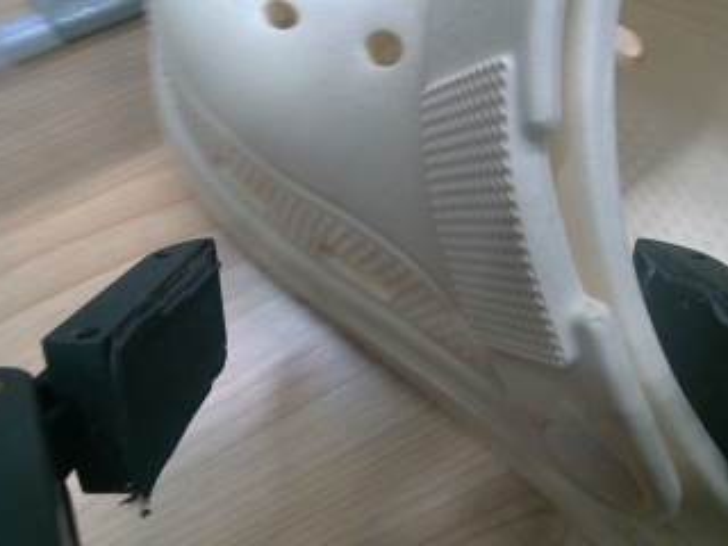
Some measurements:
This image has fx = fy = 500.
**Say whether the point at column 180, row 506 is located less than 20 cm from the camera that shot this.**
Yes

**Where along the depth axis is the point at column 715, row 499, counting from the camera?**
~7 cm

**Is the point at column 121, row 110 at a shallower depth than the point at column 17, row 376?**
No

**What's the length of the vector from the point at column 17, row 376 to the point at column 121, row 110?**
~12 cm

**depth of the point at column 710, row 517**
~7 cm

